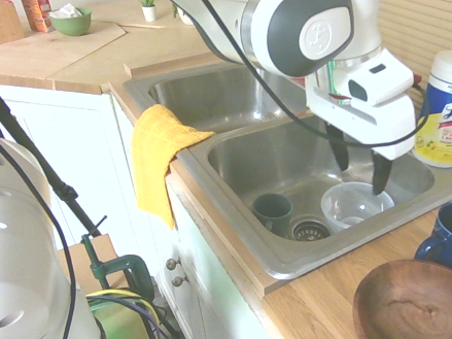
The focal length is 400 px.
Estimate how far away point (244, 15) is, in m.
0.417
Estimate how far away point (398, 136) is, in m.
0.481
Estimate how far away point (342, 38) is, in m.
0.417
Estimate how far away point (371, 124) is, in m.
0.506
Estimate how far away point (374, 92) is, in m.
0.451
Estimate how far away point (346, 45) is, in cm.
42.9
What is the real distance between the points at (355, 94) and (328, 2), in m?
0.121
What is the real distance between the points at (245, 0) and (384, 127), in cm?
21.1
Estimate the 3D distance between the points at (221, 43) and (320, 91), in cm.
17.9
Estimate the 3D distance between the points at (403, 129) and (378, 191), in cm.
13.5
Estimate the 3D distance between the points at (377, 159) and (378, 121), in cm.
7.2
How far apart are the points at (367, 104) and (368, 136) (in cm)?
5.9
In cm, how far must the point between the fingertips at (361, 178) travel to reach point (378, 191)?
5.1
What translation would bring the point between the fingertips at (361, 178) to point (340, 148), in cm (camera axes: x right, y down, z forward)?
-3.4, -4.8, 0.3
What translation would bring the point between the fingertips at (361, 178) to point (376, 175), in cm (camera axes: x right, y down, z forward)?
0.6, -0.4, -6.7
